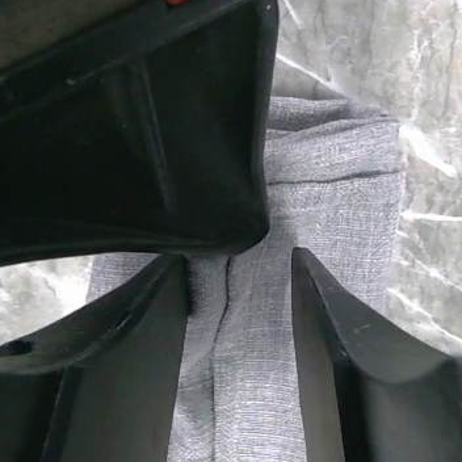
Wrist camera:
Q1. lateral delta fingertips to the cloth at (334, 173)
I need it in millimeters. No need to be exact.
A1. right 30

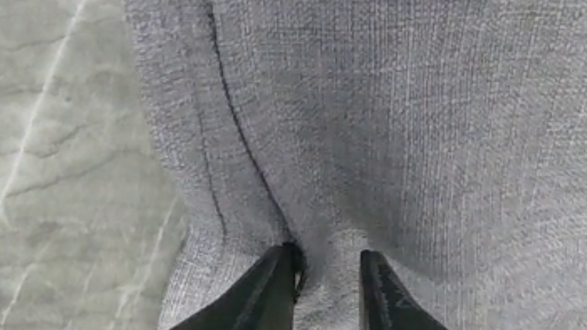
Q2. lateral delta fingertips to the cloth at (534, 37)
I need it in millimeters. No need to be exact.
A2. right 43

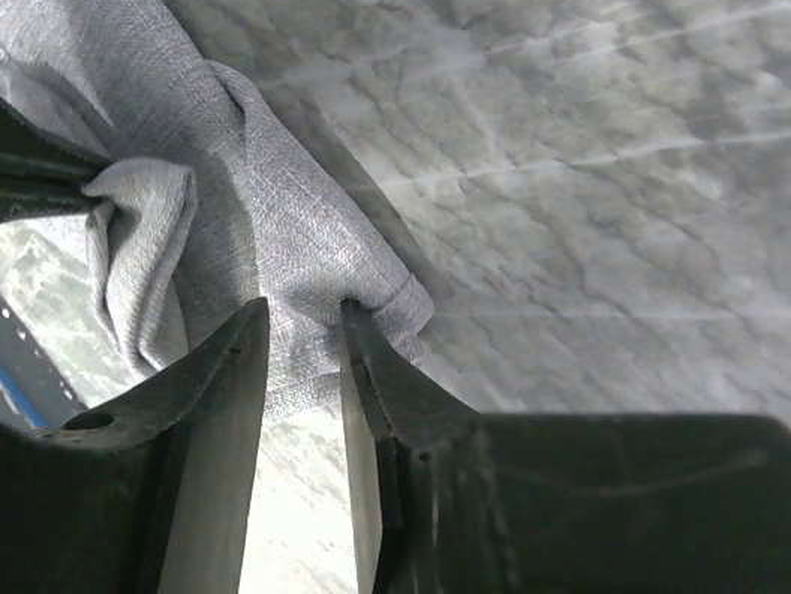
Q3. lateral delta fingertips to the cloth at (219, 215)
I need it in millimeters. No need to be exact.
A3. left 23

